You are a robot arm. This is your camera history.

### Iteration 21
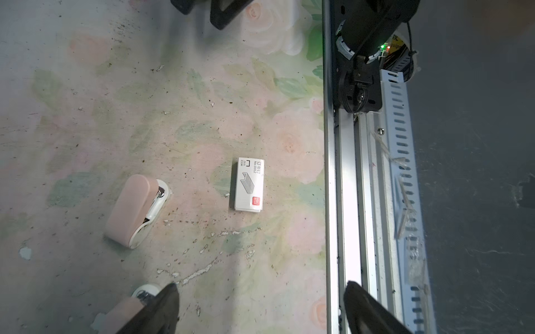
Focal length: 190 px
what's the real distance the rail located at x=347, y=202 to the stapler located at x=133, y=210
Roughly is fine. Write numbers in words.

Twenty-three centimetres


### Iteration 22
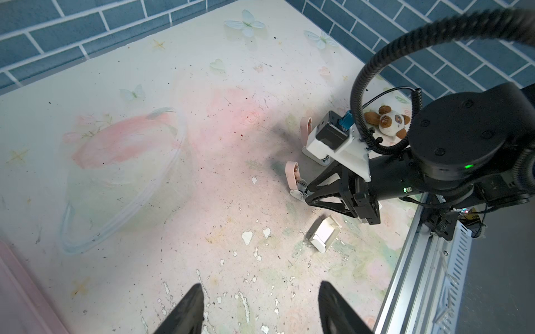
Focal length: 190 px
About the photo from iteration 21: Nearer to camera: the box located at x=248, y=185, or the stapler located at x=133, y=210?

The stapler


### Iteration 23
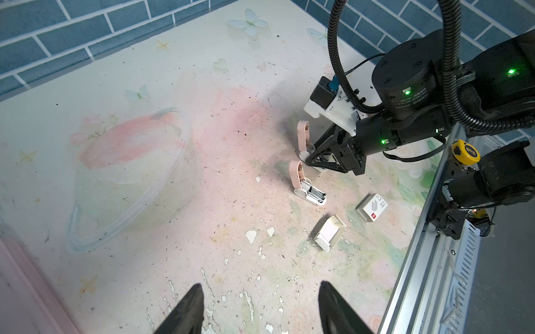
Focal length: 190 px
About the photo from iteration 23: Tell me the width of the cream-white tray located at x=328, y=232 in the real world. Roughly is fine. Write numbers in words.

Four centimetres

